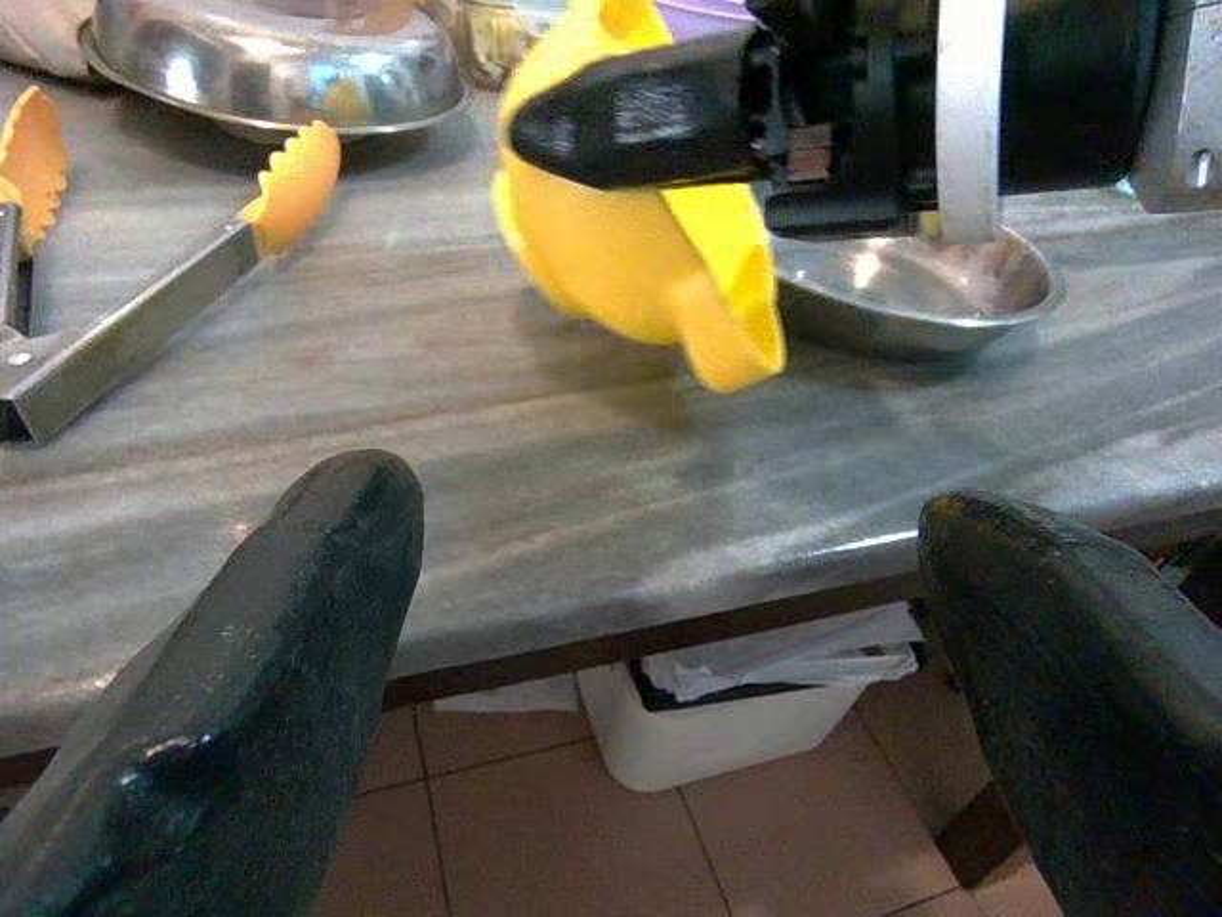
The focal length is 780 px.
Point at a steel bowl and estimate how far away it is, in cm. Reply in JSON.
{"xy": [264, 67], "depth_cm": 32.1}
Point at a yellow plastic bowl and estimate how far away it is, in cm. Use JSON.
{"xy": [663, 266], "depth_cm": 20.3}
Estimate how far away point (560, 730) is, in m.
0.92
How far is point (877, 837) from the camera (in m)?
0.88
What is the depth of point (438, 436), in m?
0.23
